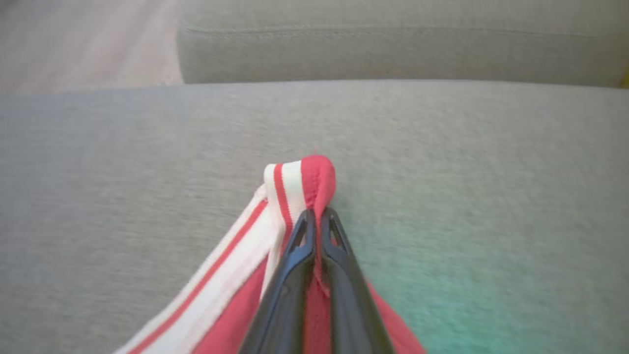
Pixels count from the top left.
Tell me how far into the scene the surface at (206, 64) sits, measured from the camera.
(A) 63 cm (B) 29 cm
B
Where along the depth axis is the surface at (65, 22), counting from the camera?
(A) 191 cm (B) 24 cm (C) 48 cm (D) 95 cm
D
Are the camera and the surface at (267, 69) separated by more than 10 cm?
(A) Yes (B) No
A
